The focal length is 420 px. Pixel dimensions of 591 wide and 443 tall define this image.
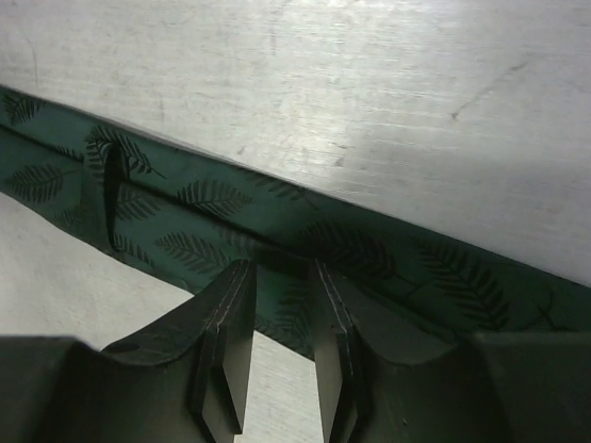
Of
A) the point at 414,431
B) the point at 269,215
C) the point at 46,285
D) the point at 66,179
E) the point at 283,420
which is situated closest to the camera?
the point at 414,431

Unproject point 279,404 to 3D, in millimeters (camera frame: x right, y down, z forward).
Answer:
(-8, 85, 197)

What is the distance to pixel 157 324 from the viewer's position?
0.087 m

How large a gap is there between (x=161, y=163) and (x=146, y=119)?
0.018m

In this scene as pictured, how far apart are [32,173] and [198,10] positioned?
114mm

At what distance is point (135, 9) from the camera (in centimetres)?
14.1

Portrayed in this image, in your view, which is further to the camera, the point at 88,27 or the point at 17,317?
the point at 17,317

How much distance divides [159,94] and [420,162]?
9.6 cm

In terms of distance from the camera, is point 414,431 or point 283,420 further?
point 283,420

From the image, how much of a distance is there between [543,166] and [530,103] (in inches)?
0.67

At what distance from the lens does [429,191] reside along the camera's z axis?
0.125 meters

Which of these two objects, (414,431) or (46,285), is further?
(46,285)

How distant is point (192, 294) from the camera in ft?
0.628

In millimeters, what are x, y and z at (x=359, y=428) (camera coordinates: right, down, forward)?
(11, 35, 71)

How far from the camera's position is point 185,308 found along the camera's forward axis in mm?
96

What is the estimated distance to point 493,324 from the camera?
128mm

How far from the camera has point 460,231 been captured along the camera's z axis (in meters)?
0.127

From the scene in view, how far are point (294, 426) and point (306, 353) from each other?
58 mm

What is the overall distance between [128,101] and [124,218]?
0.049m

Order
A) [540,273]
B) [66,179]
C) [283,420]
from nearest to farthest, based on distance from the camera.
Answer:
[540,273], [66,179], [283,420]

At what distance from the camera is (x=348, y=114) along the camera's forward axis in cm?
12.6

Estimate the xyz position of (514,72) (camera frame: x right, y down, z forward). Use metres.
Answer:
(0.054, -0.037, 0.104)

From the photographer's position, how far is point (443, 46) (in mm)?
108
